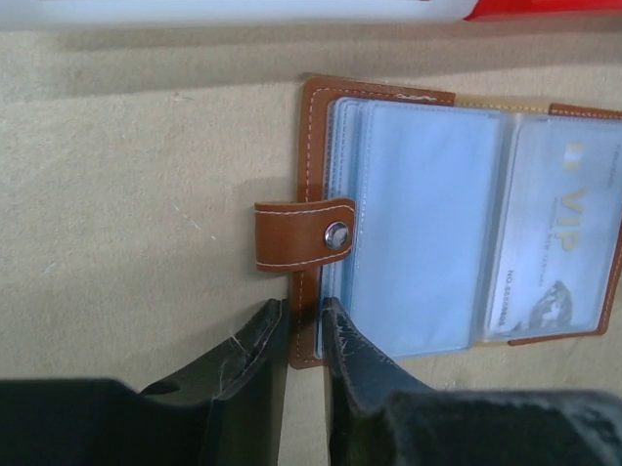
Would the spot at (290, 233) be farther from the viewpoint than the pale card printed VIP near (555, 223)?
nope
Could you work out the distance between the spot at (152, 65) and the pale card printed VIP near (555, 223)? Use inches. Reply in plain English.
Around 6.5 inches.
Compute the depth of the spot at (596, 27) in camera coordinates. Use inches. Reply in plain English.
It's 6.6 inches away.
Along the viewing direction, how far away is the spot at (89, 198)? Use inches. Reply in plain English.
Looks like 4.9 inches.
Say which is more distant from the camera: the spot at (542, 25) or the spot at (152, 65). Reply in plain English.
That's the spot at (542, 25).
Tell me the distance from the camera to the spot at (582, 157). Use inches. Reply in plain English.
Estimated at 6.8 inches.
